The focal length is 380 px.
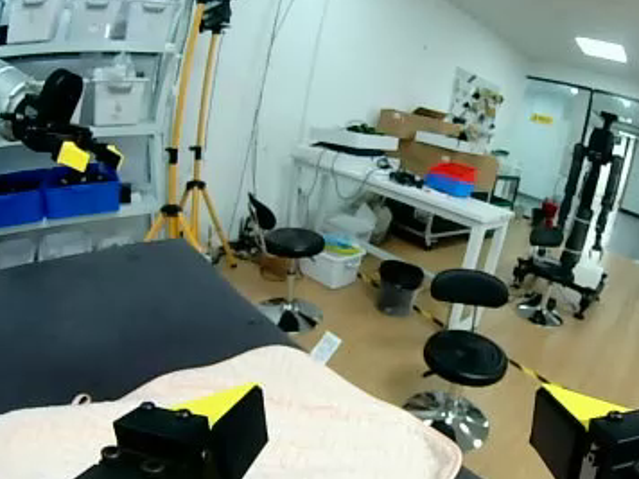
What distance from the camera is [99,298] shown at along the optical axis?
631 mm

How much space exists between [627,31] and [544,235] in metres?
1.96

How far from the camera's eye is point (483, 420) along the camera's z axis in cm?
128.3

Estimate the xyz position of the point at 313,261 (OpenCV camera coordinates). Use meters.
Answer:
(-0.041, 0.134, 2.390)

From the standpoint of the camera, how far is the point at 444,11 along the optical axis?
300.5 cm

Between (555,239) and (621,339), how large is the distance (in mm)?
890

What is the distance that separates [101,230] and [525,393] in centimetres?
233.9

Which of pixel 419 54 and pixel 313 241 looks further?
pixel 419 54

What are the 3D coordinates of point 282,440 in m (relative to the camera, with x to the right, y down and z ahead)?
(-0.051, 0.225, 0.387)

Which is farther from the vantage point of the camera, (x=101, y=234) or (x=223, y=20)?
(x=101, y=234)

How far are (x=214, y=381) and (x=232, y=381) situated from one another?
2.5 cm

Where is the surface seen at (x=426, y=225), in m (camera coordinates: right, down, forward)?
(0.863, -0.122, 2.987)

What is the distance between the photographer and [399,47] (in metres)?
2.88

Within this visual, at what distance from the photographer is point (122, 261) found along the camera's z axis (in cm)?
79.1

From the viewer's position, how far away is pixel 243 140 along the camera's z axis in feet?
7.93

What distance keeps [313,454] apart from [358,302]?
1884mm

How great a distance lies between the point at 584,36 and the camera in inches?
97.37

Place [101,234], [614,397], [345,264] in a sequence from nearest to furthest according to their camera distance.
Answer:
[614,397] → [101,234] → [345,264]

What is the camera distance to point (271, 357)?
1.762 feet

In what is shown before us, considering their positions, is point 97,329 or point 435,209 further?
point 435,209

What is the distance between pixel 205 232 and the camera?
240.5 cm

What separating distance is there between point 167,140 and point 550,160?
4285mm

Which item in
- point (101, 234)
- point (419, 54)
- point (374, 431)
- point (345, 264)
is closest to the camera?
point (374, 431)
